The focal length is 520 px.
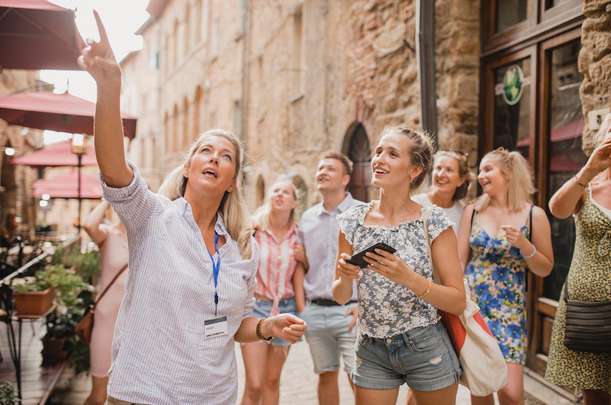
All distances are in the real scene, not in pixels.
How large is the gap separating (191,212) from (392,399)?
4.18 feet

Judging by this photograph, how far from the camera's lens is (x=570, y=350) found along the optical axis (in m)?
2.87

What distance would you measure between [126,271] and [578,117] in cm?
376

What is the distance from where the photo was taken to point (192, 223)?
206 centimetres

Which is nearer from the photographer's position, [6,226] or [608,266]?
[608,266]

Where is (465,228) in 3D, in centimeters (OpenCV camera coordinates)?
(106, 17, 341)

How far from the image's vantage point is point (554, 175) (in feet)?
14.7

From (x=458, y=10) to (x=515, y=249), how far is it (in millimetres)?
3152

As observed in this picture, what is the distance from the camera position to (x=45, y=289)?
4.77m

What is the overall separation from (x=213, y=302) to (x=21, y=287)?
11.0 ft

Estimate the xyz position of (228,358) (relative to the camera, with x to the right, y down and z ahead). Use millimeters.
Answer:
(-313, 632, 2094)

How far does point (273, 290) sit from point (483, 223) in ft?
5.06

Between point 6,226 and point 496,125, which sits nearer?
point 496,125

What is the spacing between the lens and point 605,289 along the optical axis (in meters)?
2.73

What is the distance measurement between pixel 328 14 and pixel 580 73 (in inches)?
223

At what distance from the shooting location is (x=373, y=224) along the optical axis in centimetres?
256

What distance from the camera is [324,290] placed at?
146 inches

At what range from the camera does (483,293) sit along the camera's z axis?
3.21 meters

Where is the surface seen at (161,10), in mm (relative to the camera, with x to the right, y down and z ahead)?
(-7321, -9796, 26344)

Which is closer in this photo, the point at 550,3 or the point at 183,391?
the point at 183,391

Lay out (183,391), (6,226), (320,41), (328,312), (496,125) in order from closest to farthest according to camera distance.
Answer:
1. (183,391)
2. (328,312)
3. (496,125)
4. (320,41)
5. (6,226)

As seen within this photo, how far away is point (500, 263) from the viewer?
3225 millimetres

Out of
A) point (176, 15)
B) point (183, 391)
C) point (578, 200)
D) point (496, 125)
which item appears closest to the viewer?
point (183, 391)
